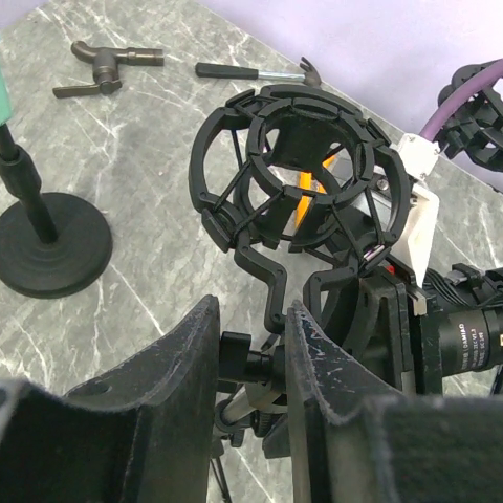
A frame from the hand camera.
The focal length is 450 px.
Input: Distance, please: fingertips to the round-based stand near 51,269.
A. 9.3 inches
B. 13.1 inches
Output: B
